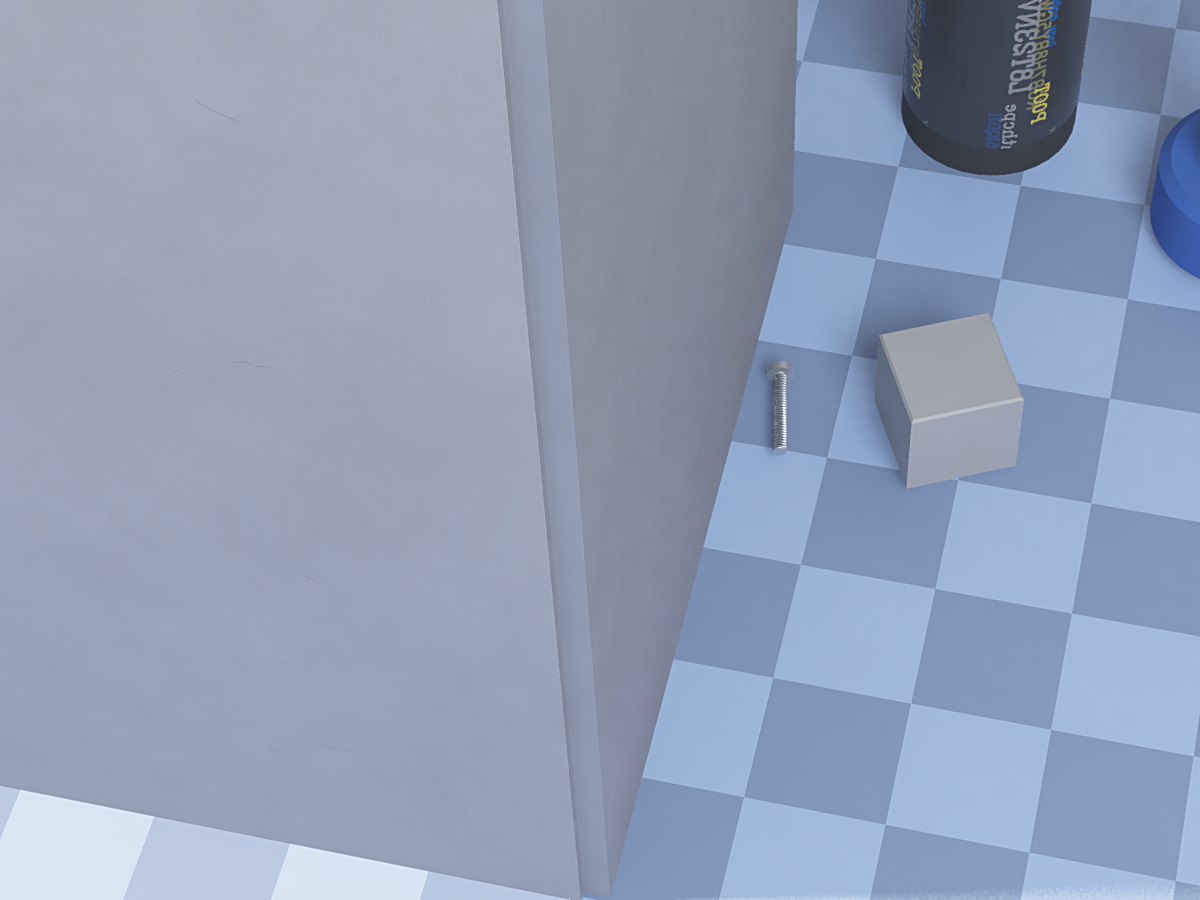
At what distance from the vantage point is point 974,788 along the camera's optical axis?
0.936 metres

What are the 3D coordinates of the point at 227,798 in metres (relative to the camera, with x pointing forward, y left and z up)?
(0.918, 0.117, -0.110)

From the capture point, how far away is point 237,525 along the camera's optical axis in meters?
0.786

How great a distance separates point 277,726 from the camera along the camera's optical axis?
87.2 cm

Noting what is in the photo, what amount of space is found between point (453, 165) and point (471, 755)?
0.863 feet

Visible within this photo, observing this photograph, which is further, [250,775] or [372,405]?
[250,775]

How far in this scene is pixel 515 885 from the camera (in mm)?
919

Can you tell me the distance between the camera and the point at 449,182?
64.9 centimetres

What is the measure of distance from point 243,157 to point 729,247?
0.301m

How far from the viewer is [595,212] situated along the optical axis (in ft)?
2.288

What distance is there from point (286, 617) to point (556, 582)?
0.088 metres

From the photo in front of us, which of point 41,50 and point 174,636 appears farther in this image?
point 174,636

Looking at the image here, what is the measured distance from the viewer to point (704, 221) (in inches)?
34.31

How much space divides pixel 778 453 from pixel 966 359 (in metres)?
0.074

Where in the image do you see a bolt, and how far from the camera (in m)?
[780,381], 1.027 m

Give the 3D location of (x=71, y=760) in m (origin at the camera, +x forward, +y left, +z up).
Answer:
(0.923, 0.167, -0.098)

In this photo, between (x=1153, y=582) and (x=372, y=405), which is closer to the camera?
(x=372, y=405)

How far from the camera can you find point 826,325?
105.0 cm
